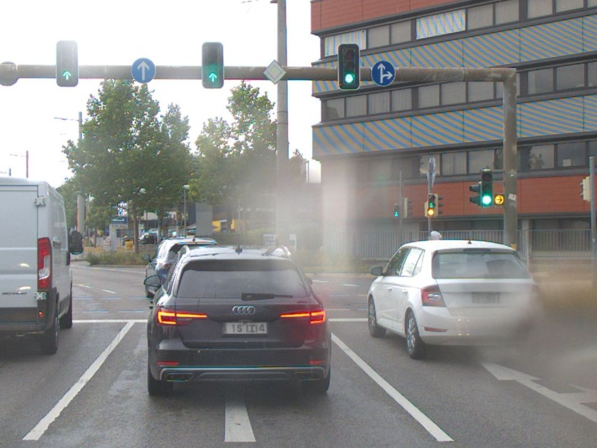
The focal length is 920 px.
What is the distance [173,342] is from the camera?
7.94 meters

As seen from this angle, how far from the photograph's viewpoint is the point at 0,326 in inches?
435

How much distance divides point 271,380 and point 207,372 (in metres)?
0.58

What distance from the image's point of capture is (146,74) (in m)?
21.9

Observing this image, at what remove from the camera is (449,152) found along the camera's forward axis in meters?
55.5

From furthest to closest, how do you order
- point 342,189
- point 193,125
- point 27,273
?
1. point 342,189
2. point 193,125
3. point 27,273

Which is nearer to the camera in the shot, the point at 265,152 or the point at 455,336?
the point at 455,336

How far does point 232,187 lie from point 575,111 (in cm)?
1859

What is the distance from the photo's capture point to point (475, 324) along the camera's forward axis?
11.2 meters

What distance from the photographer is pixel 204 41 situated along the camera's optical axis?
21951mm

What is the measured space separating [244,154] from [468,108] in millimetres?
14482

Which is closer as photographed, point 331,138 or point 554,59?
point 554,59

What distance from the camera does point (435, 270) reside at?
11.6 meters

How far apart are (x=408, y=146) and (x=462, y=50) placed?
6.39 meters

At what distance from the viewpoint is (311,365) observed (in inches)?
319

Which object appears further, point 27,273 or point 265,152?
point 265,152

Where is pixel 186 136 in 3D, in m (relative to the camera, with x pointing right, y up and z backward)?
(-6.64, 4.94, -54.39)

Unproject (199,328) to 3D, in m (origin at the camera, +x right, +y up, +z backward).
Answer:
(-0.86, -0.87, -8.02)

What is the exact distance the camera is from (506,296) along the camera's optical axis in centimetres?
1126

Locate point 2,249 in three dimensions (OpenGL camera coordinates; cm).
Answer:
(-359, -29, -1104)

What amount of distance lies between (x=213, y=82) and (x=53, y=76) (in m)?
3.82

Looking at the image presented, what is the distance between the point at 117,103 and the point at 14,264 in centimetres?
4281

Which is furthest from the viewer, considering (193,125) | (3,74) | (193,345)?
(193,125)
